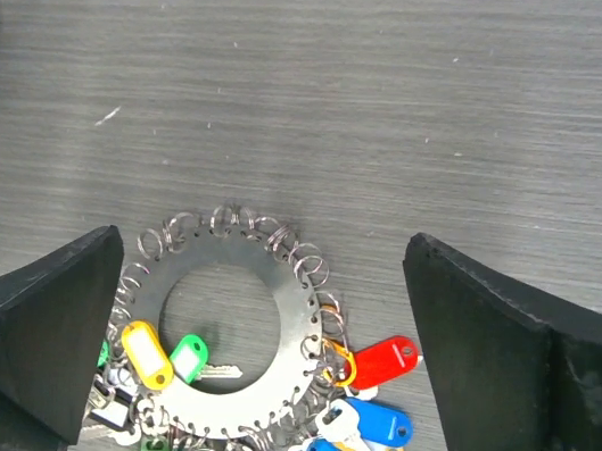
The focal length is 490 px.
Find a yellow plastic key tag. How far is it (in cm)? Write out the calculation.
Location: (140, 342)
Edges: (130, 322), (163, 389)
Size in the image = sqrt((163 - 130)^2 + (389 - 322)^2) = 75 px
Physical size ≈ 5.0 cm
Depth = focal length * physical size / size in the image = 490 * 5.0 / 75 = 32.7 cm
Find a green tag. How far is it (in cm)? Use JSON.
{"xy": [190, 355], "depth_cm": 32.2}
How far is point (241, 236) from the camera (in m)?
0.343
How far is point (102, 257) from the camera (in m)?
0.135
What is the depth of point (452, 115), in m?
0.323
